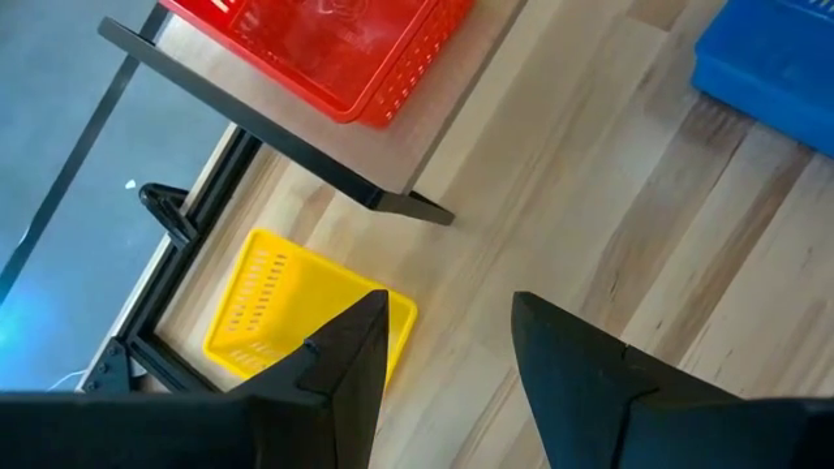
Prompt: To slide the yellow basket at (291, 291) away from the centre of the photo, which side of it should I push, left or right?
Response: Right

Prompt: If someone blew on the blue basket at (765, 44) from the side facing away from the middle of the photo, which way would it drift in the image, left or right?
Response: Left

